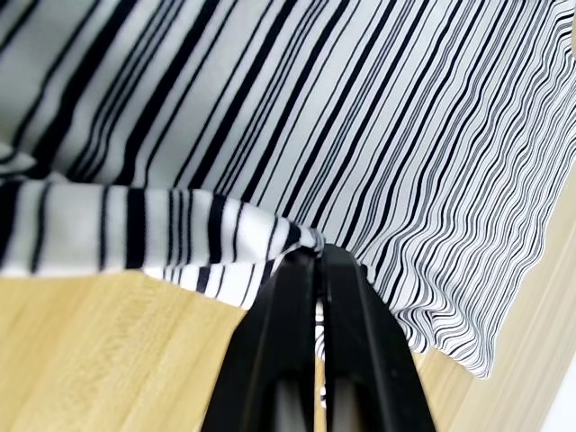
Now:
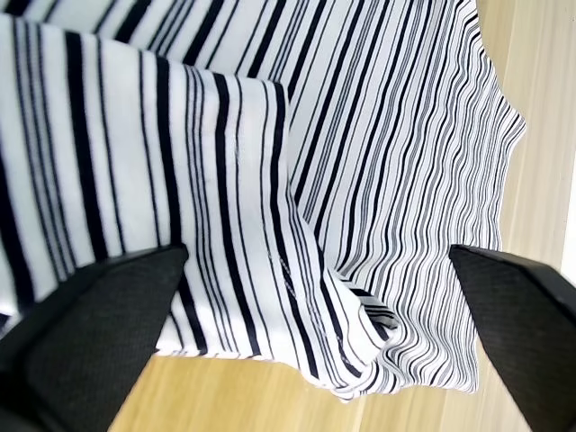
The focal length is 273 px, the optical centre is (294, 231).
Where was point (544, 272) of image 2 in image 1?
on the gripper
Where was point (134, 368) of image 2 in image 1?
on the gripper
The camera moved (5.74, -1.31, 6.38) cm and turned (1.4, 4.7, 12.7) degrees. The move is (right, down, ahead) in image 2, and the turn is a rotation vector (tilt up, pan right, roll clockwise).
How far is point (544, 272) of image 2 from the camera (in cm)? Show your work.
Same point in image 1: it moves with the camera, so can't triangulate
Depth ~ 6.2 cm
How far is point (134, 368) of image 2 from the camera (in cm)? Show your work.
Same point in image 1: it moves with the camera, so can't triangulate
Depth ~ 6.6 cm
